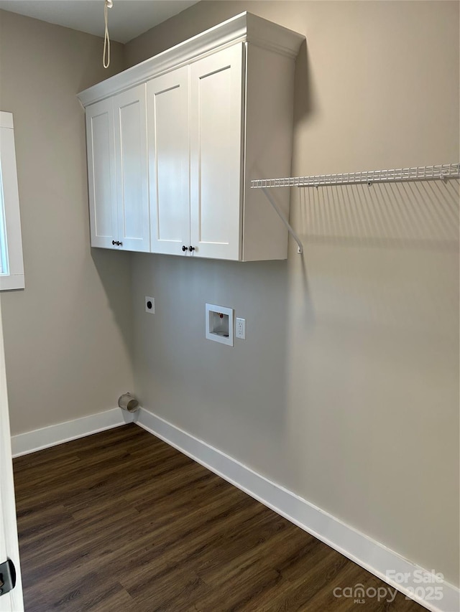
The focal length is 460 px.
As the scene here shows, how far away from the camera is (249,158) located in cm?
203

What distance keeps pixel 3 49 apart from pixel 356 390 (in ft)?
9.06

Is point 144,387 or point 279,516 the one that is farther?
point 144,387

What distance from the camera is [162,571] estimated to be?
2055mm

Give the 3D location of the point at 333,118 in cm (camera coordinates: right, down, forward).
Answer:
(45, -82, 199)

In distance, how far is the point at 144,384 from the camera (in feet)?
11.5

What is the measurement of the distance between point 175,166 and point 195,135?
0.70 feet

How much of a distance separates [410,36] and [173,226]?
135cm

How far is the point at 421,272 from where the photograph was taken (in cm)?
176

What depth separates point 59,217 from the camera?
3.06 m

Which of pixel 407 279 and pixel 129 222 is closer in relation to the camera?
pixel 407 279

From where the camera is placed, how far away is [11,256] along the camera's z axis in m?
2.87

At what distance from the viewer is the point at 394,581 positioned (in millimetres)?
1963

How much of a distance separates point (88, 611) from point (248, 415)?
1188 millimetres

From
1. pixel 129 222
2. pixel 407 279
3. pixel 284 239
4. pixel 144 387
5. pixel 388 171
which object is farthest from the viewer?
pixel 144 387

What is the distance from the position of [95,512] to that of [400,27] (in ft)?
8.75

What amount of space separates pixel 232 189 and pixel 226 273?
0.66 metres

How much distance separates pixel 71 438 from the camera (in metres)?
3.29

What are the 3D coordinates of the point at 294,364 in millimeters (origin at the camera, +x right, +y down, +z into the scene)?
(323, 293, 2303)

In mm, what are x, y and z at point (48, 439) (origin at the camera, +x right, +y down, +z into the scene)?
(-1262, 930, 3188)

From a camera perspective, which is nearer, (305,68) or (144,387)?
(305,68)

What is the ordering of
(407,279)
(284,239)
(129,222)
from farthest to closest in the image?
(129,222) > (284,239) > (407,279)

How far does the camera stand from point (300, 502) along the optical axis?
2.35m
